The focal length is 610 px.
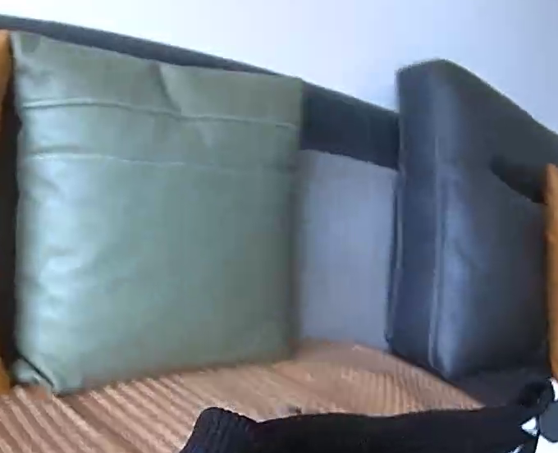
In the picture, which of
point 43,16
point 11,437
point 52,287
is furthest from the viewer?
point 43,16

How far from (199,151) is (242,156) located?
65mm

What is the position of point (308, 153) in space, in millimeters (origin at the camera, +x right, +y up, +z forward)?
(51, 125, 1043)

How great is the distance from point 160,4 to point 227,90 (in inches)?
7.98

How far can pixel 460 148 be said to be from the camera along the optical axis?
1.070 metres

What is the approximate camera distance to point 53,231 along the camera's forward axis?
645 mm

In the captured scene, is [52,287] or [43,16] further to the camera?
[43,16]

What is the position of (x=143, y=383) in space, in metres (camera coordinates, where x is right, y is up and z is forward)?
(-0.161, -0.185, 0.702)

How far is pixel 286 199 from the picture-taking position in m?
0.842

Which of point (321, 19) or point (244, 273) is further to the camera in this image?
point (321, 19)

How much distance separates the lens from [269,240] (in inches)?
31.99

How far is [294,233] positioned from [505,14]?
95.8 cm

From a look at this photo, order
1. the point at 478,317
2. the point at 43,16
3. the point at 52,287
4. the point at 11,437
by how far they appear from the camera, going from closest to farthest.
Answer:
the point at 11,437, the point at 52,287, the point at 43,16, the point at 478,317

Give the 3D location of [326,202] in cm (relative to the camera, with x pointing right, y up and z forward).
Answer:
(8.2, 4.3, 107.3)

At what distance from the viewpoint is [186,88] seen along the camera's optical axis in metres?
0.748

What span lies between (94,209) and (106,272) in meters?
0.072

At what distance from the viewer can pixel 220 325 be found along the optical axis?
76.5cm

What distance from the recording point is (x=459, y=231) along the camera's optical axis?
104.6 centimetres

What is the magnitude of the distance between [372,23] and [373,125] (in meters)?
0.201

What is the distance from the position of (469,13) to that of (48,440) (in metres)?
1.252

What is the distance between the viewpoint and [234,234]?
2.526 ft

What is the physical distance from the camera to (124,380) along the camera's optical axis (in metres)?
0.688
